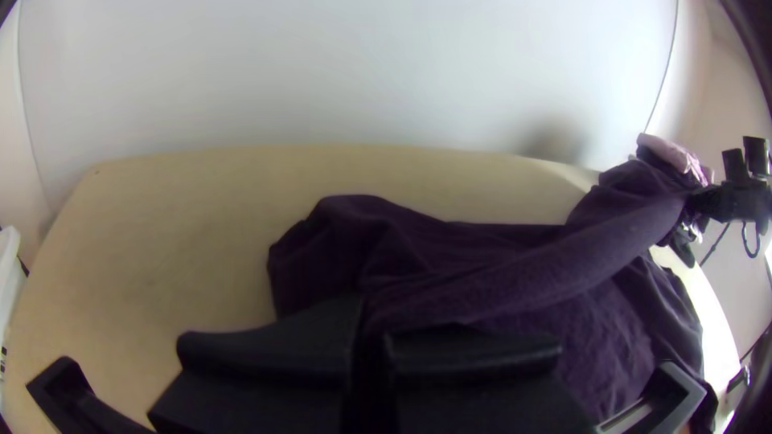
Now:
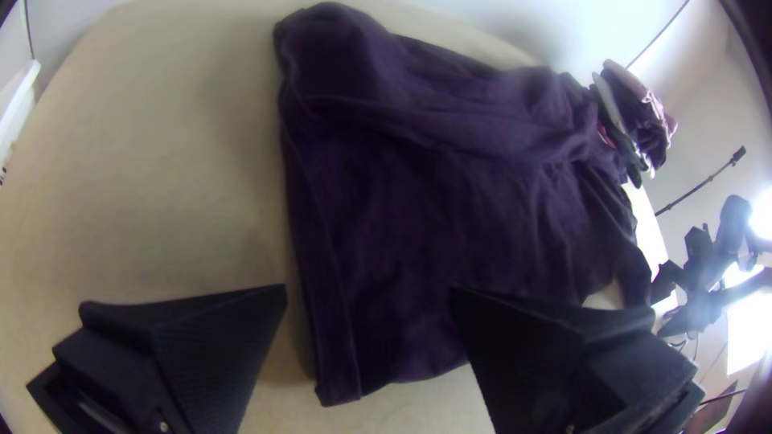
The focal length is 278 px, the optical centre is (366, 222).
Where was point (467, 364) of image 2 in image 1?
out of view
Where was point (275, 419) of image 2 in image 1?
out of view
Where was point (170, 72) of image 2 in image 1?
[151, 333]
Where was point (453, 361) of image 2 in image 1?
out of view
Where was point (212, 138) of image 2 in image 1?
out of view
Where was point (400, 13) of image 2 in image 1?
[432, 169]
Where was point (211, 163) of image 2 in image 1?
out of view
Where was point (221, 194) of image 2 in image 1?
out of view
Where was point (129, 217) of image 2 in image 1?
out of view
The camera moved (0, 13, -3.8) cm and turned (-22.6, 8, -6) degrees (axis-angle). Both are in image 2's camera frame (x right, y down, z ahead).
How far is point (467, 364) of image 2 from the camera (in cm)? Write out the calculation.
In image 1: out of view, so can't triangulate
Depth by eye ≈ 14.3 cm
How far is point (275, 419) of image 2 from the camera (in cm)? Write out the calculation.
In image 1: out of view, so can't triangulate
Depth by eye ≈ 10.3 cm
